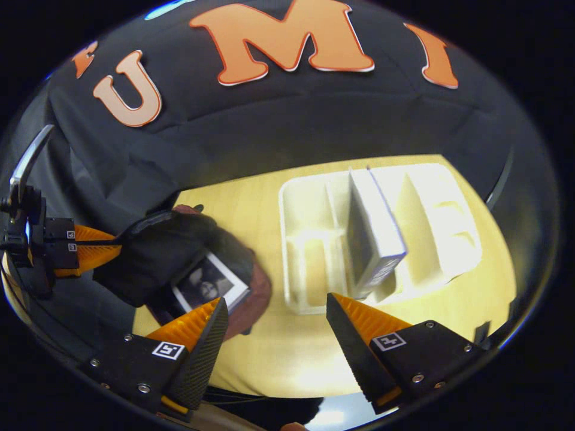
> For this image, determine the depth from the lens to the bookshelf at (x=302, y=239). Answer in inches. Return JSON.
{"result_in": 18.0}
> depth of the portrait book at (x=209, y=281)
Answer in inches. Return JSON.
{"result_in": 14.7}
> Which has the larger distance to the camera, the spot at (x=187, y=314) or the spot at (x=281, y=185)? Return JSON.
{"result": "spot at (x=281, y=185)"}
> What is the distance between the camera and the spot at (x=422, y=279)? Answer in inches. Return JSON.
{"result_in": 11.2}
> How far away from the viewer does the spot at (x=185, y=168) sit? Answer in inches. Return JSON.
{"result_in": 23.4}
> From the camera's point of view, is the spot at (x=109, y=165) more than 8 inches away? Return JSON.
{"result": true}
